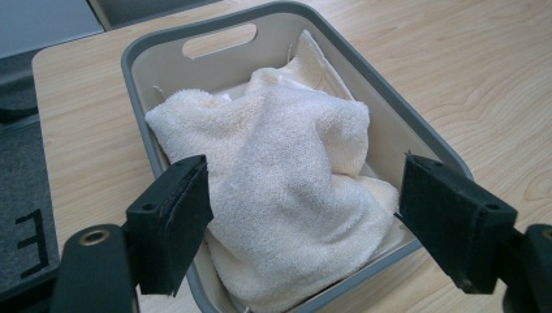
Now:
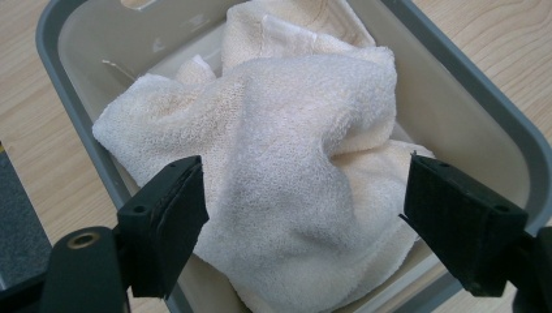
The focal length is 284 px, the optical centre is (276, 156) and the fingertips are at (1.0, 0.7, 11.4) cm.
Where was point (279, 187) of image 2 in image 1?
[283, 148]
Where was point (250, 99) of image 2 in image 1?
[269, 102]
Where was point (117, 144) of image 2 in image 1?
[167, 120]
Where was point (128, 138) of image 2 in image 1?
[177, 117]
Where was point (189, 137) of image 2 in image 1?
[221, 122]
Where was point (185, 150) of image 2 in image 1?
[215, 132]
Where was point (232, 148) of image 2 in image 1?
[249, 136]
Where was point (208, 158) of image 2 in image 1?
[229, 143]
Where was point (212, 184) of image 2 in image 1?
[229, 161]
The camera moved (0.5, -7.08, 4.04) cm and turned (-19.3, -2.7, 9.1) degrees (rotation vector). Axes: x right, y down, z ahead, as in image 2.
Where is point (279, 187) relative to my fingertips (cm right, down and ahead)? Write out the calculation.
Same point in image 1: (283, 148)
Lens distortion: small
Without the rotation = (283, 148) rotated by (19.3, 2.7, -9.1) degrees = (288, 46)
Disparity in y = 46 − 187 = -141 px
Pixels from centre = 46 − 156 = -110 px
Depth = (focal length × move down − pixels from centre × move ahead) ÷ disparity = (284 × (-7.08) − (-110) × 4.04) ÷ (-141) = (-2010.72 − (-444.4)) ÷ (-141) = -1566.32 ÷ (-141) = 11.1 cm
Right of the camera = (x − centre x) × depth ÷ focal length = (279 − 276) × 11.1 ÷ 284 = 0.1 cm
Down from the camera = (y − centre y) × depth ÷ focal length = (187 − 156) × 11.1 ÷ 284 = 1.2 cm
From the fingertips = (right, down, depth) − fingertips = (0.1, 1.2, 11.1) − (1.0, 0.7, 11.4) = (-0.9, 0.5, -0.3) cm
Would closing now pinch that exact spot? yes
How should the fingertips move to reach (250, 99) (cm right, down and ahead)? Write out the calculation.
Same point in image 1: (269, 102)
Lens distortion: small
Without the rotation = (269, 102) rotated by (19.3, 2.7, -9.1) degrees = (265, -7)
Disparity in y = -7 − 99 = -106 px
Pixels from centre = -7 − 156 = -163 px
Depth = (focal length × move down − pixels from centre × move ahead) ÷ disparity = (284 × (-7.08) − (-163) × 4.04) ÷ (-106) = (-2010.72 − (-658.52)) ÷ (-106) = -1352.2 ÷ (-106) = 12.8 cm
Right of the camera = (x − centre x) × depth ÷ focal length = (250 − 276) × 12.8 ÷ 284 = -1.2 cm
Down from the camera = (y − centre y) × depth ÷ focal length = (99 − 156) × 12.8 ÷ 284 = -2.6 cm
From the fingertips = (right, down, depth) − fingertips = (-1.2, -2.6, 12.8) − (1.0, 0.7, 11.4) = (-2.2, -3.3, 1.4) cm
Would closing now pinch that exact spot? no
